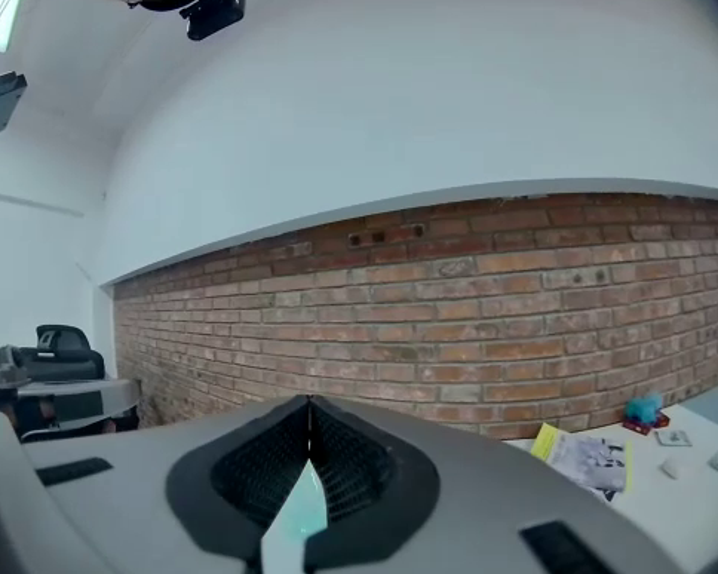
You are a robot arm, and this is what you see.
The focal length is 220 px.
Could you estimate how far the spot at <331, 380> is from the camera? 0.693 m
Could you estimate how far the spot at <343, 484> is from the camera? 0.069 m
Could you estimate how far the spot at <484, 321> is from the camera? 0.591 m
Could you estimate how far the spot at <137, 168> is from the camera? 1.037 m
Could you estimate how far the spot at <135, 248> is from the camera? 0.924 m
Could you estimate how far the spot at <203, 281> is from the camera? 0.902 m
Based on this photo, what's the distance between the spot at <331, 380> and the spot at <135, 248>? 1.369 m
Camera distance of the spot at <340, 149>? 0.581 m
